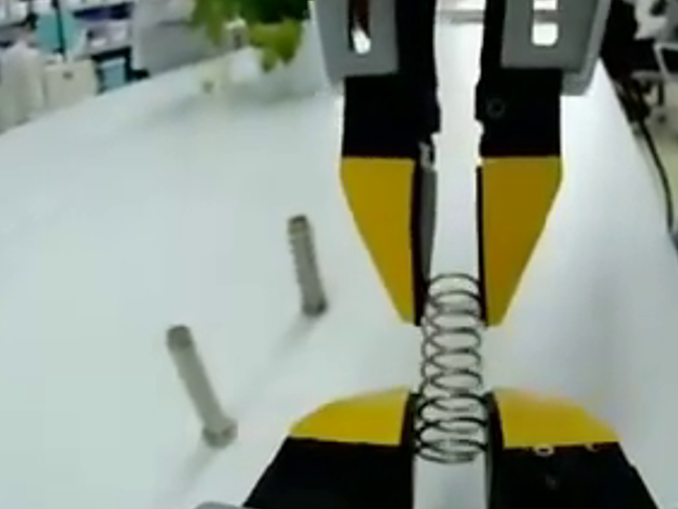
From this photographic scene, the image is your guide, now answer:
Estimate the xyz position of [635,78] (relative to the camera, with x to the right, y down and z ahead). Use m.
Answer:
(2.060, -1.202, 2.960)

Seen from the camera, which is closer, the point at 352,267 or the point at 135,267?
the point at 352,267

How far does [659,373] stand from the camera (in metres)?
0.201

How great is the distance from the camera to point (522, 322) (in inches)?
10.15

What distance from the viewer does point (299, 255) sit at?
0.279 meters

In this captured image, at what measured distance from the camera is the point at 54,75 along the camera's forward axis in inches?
104.16

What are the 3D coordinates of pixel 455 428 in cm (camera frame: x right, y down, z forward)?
(2.5, 4.1, 11.1)

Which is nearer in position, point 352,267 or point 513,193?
point 513,193

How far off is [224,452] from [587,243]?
25.9 centimetres

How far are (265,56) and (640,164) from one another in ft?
1.998

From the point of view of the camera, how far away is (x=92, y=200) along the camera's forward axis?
0.516 meters

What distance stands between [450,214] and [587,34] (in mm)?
275

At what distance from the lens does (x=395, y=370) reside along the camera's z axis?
24.5cm

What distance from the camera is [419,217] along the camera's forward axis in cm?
13.1

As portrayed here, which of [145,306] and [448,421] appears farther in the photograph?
[145,306]

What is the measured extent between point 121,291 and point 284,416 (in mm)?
176

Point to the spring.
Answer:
[450, 346]

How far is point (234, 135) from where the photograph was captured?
26.66 inches
